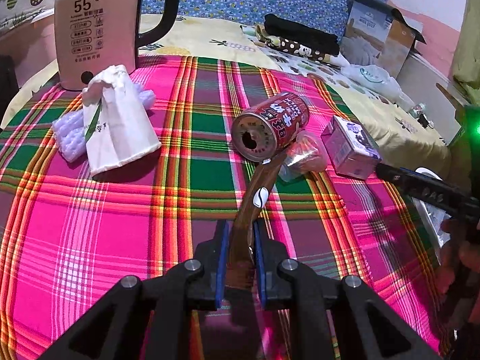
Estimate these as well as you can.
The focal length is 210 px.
| width across the red can | 4.5 cm |
| true distance the red can near (266, 127) to the plaid cloth near (87, 239) | 16.4 cm |
